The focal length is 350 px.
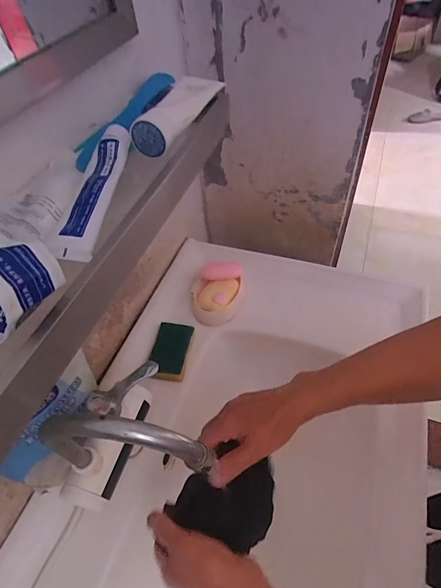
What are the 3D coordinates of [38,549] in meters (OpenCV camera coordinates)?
(-0.224, 0.315, 0.433)

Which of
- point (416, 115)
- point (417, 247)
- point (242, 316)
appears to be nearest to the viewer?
point (242, 316)

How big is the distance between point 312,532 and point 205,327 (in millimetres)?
400

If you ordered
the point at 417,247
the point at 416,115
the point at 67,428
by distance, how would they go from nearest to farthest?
the point at 67,428, the point at 417,247, the point at 416,115

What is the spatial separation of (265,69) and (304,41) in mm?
68

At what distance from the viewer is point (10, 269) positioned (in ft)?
0.713

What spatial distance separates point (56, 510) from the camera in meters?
0.454

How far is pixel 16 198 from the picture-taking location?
321 millimetres

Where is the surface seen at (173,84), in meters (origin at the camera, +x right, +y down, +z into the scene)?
(-0.062, -0.275, 0.463)

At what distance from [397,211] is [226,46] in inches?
67.46

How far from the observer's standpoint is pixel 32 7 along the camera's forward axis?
0.543 m

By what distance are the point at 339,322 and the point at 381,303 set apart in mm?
84

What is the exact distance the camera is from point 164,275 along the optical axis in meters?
0.665

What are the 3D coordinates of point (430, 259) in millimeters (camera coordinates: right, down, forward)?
(1032, -171, 1725)

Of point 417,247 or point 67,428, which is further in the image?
point 417,247

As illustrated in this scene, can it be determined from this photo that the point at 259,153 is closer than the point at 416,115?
Yes

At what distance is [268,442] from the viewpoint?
38.2cm

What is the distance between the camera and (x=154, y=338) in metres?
0.602

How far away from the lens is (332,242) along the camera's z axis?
2.411ft

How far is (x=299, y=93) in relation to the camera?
1.755 ft

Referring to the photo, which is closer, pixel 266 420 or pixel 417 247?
pixel 266 420

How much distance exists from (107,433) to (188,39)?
0.543 metres

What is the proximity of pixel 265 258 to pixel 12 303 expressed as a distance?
1.761 feet
